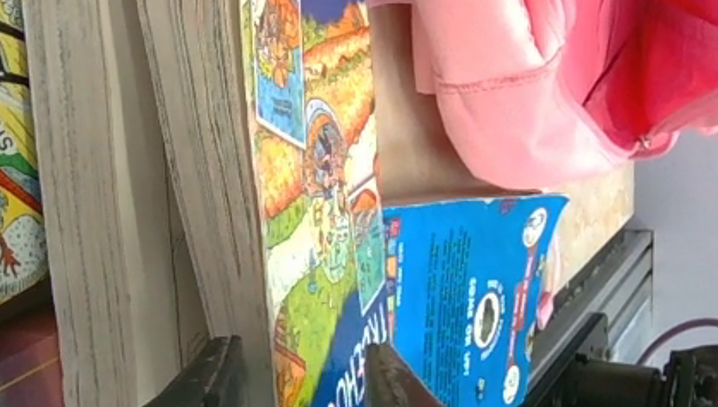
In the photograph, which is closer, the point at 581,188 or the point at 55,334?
the point at 55,334

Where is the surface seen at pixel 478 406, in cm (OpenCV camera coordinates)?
(6.2, 10.7, 38.9)

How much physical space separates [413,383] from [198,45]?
79 mm

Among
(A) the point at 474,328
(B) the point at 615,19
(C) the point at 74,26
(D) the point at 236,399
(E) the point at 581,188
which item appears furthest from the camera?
(E) the point at 581,188

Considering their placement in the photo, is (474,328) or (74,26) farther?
(474,328)

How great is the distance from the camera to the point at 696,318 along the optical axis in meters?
0.82

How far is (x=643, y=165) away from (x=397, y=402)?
2.525ft

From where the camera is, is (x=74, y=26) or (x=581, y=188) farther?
(x=581, y=188)

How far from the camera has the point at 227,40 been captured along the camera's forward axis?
0.481 ft

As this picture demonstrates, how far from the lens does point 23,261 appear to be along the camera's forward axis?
16.2cm

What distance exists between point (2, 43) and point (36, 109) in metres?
0.01

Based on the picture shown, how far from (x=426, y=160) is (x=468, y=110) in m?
0.04

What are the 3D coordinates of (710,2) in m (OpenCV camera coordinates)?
(0.210, -0.120, 0.475)

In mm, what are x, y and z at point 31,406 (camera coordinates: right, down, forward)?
(-75, 46, 160)

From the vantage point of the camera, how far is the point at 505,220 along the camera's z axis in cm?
38.6

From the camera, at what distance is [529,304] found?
433 mm

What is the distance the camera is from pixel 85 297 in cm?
16.0

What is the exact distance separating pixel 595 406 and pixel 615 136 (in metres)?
0.20

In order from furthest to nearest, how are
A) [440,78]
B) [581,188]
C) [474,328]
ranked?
[581,188]
[474,328]
[440,78]

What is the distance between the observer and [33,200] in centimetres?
16.5

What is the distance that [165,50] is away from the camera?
14.9 centimetres

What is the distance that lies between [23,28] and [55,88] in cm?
1.6

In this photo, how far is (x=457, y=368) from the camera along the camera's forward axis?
0.36 meters
